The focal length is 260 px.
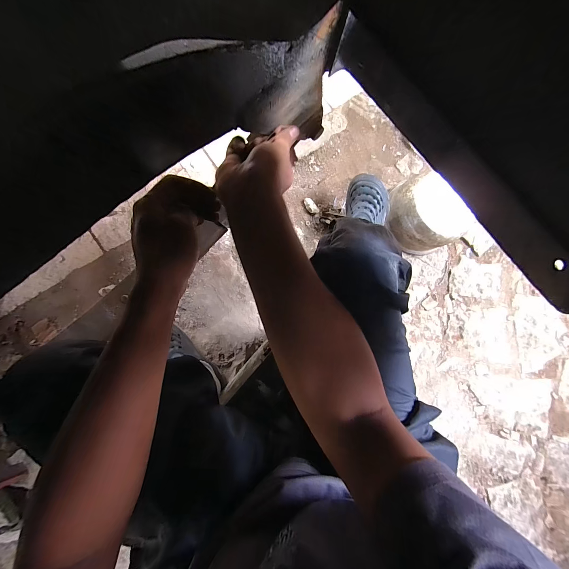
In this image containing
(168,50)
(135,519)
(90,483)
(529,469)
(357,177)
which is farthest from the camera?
(529,469)

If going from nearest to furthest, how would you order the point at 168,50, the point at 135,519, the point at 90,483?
the point at 168,50
the point at 90,483
the point at 135,519

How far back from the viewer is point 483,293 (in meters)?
0.816

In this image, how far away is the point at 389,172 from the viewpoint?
817 millimetres

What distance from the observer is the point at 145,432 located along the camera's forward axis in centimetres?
26.2

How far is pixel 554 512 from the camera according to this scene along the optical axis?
30.56 inches

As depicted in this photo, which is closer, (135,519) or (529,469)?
(135,519)

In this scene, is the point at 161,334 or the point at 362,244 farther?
the point at 362,244

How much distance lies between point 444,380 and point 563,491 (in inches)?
19.23

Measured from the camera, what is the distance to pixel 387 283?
0.289 meters

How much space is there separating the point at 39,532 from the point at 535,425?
114.1cm

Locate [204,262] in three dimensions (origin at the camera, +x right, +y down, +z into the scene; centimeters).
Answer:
(-22.7, -6.2, 73.9)

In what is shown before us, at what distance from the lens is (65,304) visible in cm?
71.2

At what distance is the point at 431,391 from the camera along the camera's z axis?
782 millimetres

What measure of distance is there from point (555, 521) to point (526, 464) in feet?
0.624

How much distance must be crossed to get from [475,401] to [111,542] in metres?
0.927

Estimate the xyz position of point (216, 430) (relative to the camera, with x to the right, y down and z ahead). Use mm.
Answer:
(-99, 213, 377)

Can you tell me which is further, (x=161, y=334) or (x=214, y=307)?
(x=214, y=307)

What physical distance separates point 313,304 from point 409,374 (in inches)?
7.10

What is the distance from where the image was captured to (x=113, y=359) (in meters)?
0.233

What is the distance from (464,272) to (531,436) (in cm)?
53.2

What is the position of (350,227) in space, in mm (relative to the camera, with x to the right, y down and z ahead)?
(87, -75, 341)

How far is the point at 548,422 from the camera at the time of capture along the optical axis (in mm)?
794
